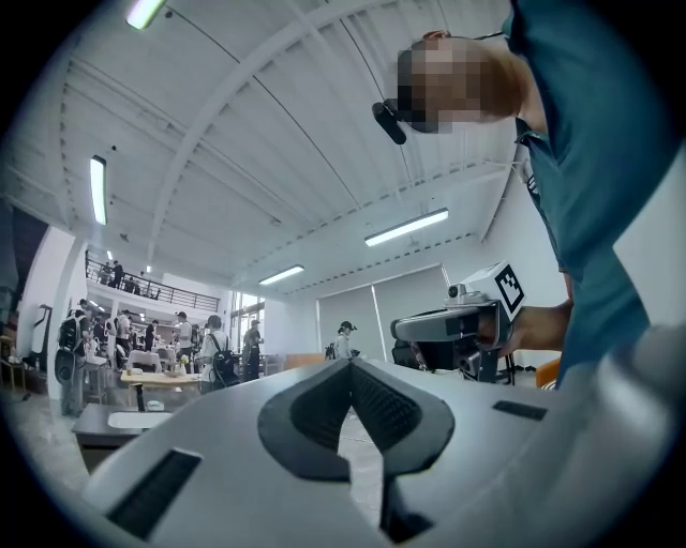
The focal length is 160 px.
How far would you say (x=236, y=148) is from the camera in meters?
1.09

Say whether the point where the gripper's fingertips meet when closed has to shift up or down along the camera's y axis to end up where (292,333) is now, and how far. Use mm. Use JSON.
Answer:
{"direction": "down", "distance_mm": 1669}

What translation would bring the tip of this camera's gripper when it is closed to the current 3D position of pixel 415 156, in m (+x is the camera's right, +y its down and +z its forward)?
(0.727, -1.313, 1.295)

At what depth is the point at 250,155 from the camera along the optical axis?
1193 millimetres

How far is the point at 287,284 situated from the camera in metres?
4.27

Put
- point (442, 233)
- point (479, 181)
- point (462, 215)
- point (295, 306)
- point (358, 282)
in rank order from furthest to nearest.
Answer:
1. point (295, 306)
2. point (358, 282)
3. point (442, 233)
4. point (462, 215)
5. point (479, 181)

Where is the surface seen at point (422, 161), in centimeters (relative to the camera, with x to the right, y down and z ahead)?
(84.0, -125.4, 144.9)

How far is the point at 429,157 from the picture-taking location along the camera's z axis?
4.621 ft

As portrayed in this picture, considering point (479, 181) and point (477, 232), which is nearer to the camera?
point (479, 181)

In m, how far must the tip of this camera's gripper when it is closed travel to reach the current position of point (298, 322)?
4.83

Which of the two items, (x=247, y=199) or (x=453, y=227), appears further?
(x=453, y=227)

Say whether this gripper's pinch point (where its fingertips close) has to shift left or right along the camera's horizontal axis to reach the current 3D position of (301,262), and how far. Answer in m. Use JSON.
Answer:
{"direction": "left", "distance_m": 0.911}

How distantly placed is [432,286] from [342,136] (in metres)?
3.21

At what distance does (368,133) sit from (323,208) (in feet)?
3.43

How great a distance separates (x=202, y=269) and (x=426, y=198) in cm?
437.3

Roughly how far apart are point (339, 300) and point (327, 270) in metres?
0.96

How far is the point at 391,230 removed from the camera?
2.05m

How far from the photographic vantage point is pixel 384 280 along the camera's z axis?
3781 mm

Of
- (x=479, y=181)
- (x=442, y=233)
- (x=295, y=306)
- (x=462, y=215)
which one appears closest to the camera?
(x=479, y=181)

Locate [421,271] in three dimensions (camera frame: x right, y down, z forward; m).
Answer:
(1.718, -0.103, 3.458)

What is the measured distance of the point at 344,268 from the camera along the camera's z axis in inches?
148.56

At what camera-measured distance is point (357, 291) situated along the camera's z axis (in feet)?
13.42

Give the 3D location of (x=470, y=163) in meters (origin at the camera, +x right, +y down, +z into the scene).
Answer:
(1.486, -1.352, 1.418)

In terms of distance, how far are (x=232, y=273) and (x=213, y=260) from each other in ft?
2.13

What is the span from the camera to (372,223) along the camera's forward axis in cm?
238.1

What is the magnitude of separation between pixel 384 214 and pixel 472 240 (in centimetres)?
230.3

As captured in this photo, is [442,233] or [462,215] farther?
[442,233]
